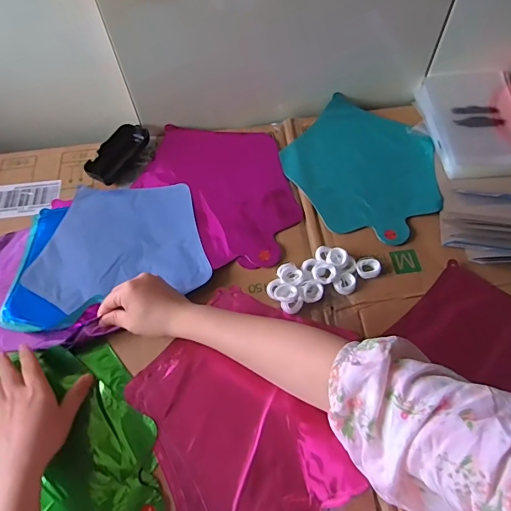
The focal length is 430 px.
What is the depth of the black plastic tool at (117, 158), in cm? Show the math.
Edge pixels: (143, 127), (97, 181)
Real span across the view ≈ 10.7 cm
Apparent span = √((143 - 97)² + (181 - 127)²) = 71 px
Distance from the camera = focal length · real span / apparent span = 430 · 10.7 / 71 = 64.8 cm
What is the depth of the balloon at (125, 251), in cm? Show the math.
Edge pixels: (20, 282), (204, 252)
Real span across the view ≈ 25.0 cm
Apparent span = √((204 - 20)² + (282 - 252)²) = 186 px
Distance from the camera = focal length · real span / apparent span = 430 · 25.0 / 186 = 57.8 cm
